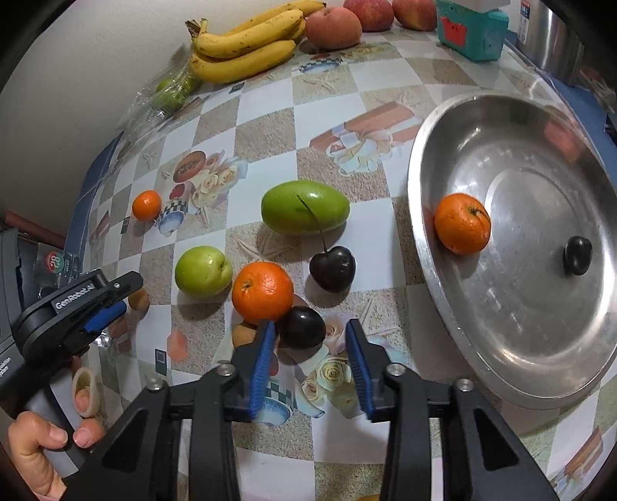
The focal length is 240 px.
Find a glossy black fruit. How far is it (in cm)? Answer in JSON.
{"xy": [300, 327], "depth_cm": 13.1}
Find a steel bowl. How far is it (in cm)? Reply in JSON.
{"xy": [504, 301], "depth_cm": 11.0}
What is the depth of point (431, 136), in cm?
11.8
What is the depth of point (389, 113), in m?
0.162
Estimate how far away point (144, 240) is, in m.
0.229
